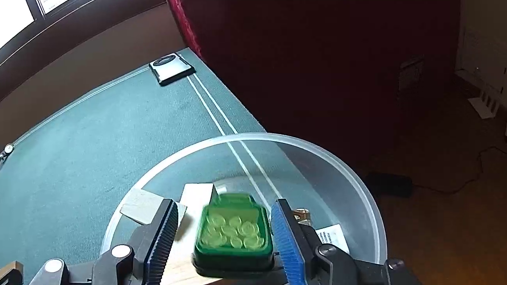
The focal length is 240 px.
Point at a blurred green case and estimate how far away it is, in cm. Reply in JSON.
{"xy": [232, 234], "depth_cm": 10.3}
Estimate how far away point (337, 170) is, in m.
0.187
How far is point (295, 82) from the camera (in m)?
0.651
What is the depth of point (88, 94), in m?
0.565
